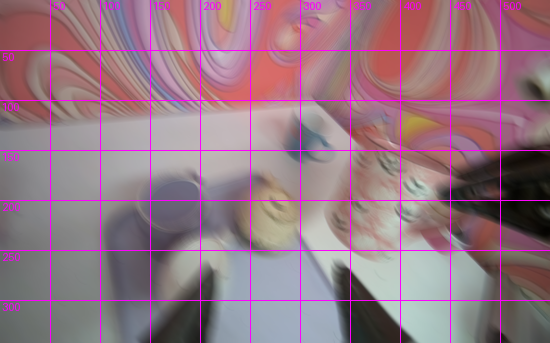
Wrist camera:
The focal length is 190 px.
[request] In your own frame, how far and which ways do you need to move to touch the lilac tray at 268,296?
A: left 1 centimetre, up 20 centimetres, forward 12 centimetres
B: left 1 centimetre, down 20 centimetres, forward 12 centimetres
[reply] B
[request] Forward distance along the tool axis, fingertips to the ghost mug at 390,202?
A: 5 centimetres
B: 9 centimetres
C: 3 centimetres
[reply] B
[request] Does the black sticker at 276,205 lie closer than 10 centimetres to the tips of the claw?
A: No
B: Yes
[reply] A
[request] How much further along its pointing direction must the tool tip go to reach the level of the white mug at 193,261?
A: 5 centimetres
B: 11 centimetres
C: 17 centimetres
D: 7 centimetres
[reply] D
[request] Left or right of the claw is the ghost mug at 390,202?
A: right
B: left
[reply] A
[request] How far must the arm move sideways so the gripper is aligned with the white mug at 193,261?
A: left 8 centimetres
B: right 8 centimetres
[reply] A
